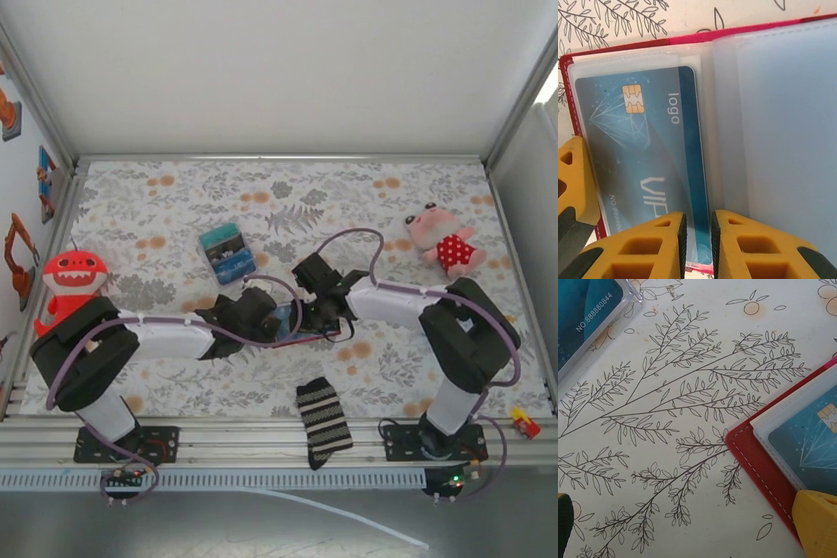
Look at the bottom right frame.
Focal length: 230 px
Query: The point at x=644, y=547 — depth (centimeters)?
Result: 10.3 cm
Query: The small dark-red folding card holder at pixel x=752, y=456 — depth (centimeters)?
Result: 10.6 cm
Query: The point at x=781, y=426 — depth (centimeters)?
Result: 10.2 cm
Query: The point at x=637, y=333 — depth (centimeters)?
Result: 13.0 cm
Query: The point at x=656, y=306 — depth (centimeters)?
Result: 13.3 cm
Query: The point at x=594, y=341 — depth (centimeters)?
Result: 13.0 cm
